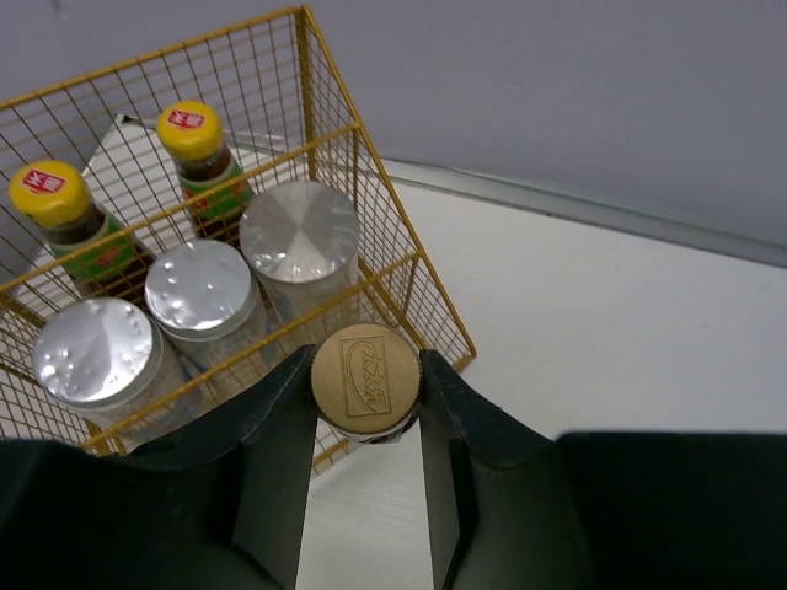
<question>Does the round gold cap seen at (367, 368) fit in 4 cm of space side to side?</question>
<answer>yes</answer>
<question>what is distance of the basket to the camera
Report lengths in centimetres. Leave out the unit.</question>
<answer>50.8</answer>
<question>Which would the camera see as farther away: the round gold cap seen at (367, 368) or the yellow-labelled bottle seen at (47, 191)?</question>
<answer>yellow-labelled bottle</answer>
